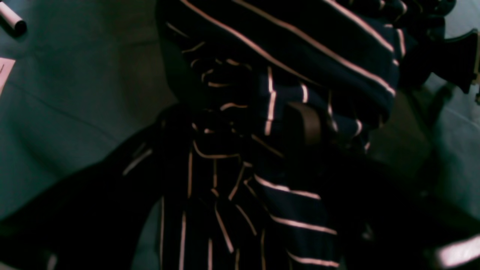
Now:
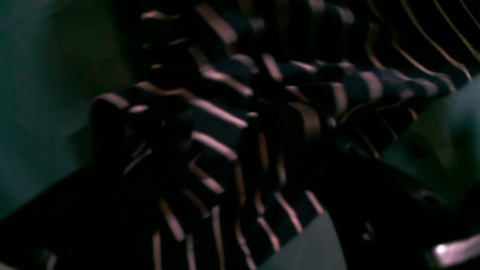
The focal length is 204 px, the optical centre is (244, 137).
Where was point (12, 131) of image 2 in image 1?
[107, 135]
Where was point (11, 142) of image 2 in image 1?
[104, 144]
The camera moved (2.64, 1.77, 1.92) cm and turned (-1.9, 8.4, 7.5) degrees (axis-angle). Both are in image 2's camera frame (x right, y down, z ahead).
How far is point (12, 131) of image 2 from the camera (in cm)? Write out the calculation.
Same point in image 1: (107, 135)
Lens distortion: too large to triangulate
Depth by eye ≈ 17.5 cm
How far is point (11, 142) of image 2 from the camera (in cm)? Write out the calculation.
Same point in image 1: (104, 144)
Lens distortion: too large to triangulate
Depth by eye ≈ 17.3 cm
